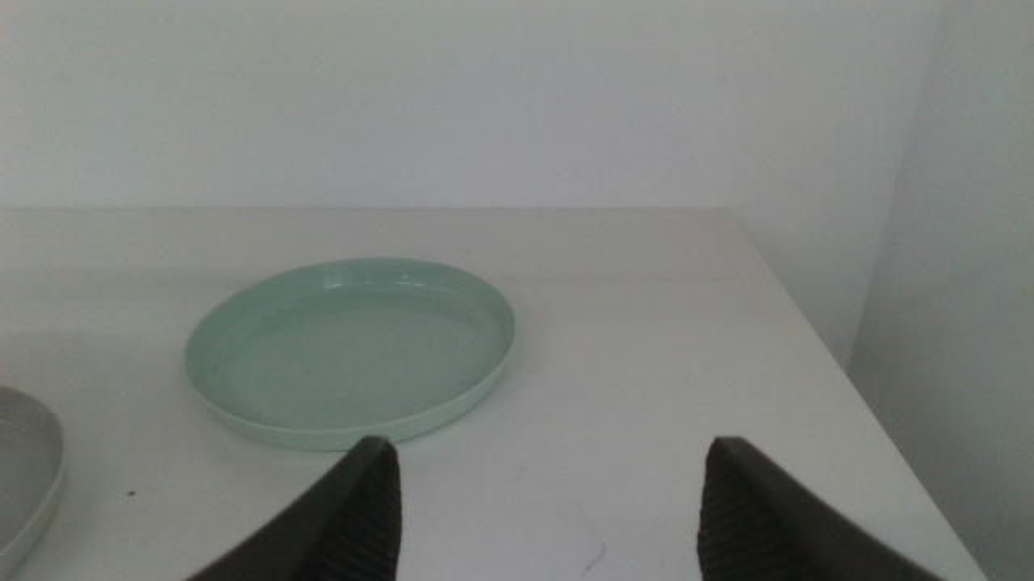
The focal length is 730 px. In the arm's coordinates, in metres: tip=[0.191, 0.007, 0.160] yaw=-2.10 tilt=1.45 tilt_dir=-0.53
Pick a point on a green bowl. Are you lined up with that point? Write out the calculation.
Green bowl: at (353, 349)
Spot straight below the gripper: below the picture
Error right in the picture: about -0.107 m
Error up in the picture: about 0.290 m
Picture right, in the arm's axes = (cos(yaw), sin(yaw)) = (cos(-2.10), sin(-2.10)) = (-0.505, -0.863)
Picture up, in the arm's axes = (-sin(yaw), cos(yaw)) = (0.863, -0.505)
Move = error right * picture right + error up * picture up = -0.107 * (-0.505, -0.863) + 0.290 * (0.863, -0.505) = (0.304, -0.054) m
Target = tip + move = (0.191, 0.007) + (0.304, -0.054) = (0.495, -0.047) m
Distance to move = sqrt(0.304^2 + (-0.054)^2) = 0.309 m
Lined up (within 0.02 m)? 0.309 >= 0.02, so no
